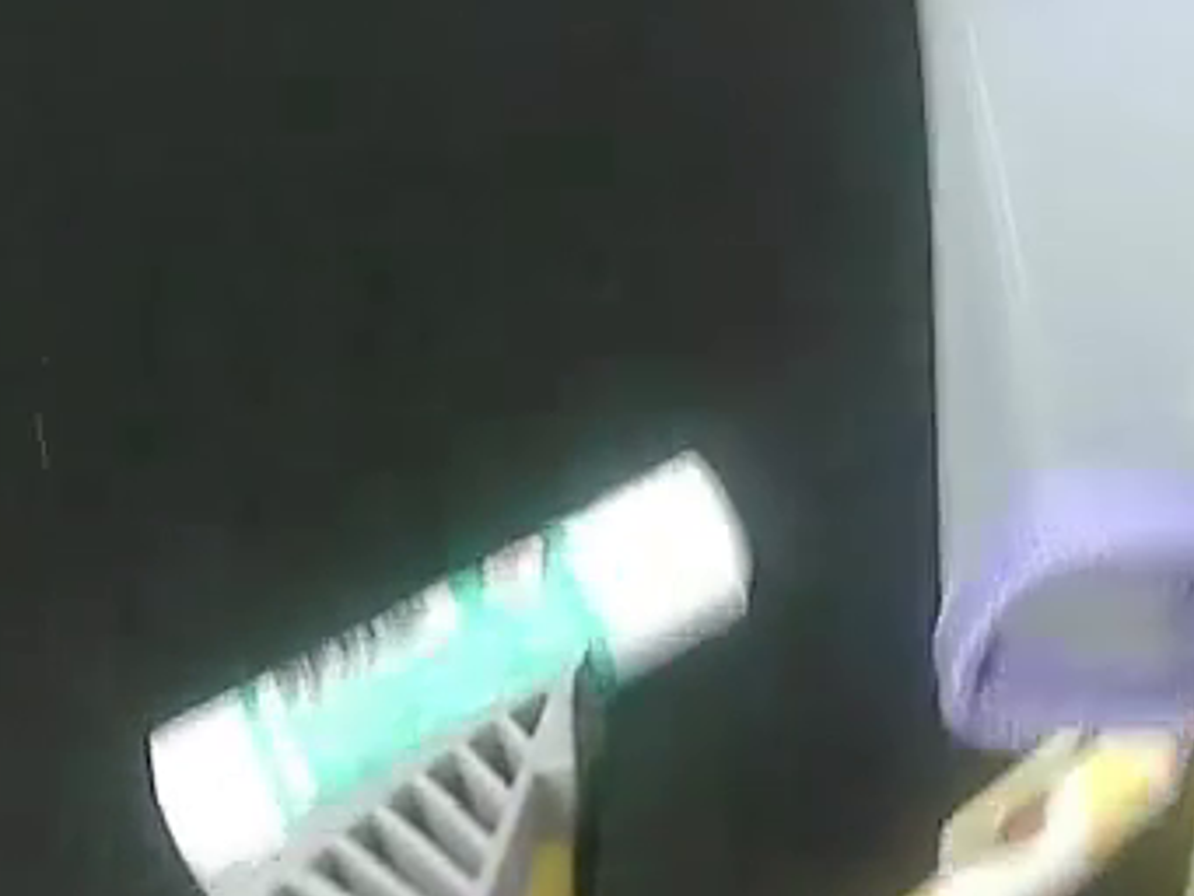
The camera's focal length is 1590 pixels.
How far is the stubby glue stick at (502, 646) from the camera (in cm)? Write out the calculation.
Actual size ≈ 9.6 cm
Edges: (166, 823), (740, 522)
Size in the image = √((740 − 166)² + (823 − 522)²) = 648 px
Depth = focal length × actual size / size in the image = 1590 × 9.6 / 648 = 23.6 cm
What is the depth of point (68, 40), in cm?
33.6
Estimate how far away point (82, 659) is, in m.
0.25
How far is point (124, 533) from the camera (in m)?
0.26
